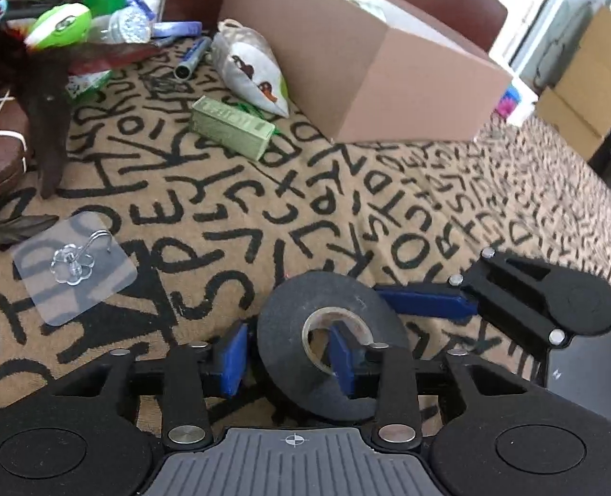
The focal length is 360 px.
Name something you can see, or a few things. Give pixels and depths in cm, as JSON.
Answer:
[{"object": "brown cardboard box", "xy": [353, 49], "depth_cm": 24.9}]

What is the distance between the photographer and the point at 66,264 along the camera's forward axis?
149mm

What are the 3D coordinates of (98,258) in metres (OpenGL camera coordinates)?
(-0.104, -0.006, -0.158)

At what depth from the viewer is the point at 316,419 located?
0.435ft

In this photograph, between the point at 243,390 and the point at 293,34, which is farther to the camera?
the point at 293,34

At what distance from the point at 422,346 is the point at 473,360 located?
0.111m

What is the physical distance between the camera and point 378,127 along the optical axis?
12.28 inches

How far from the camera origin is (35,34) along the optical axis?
0.521 feet

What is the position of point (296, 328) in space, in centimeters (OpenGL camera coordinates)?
(-0.4, -3.4, -15.1)

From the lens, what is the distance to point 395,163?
32.3cm

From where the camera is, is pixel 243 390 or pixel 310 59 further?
pixel 310 59

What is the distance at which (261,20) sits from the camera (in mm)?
336

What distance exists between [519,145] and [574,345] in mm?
558

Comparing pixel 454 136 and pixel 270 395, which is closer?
pixel 270 395

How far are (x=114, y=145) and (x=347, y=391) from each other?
210 mm

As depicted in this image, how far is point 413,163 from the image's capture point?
33.4 centimetres

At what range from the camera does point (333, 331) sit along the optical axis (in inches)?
5.09

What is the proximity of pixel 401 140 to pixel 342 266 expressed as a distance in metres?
0.198
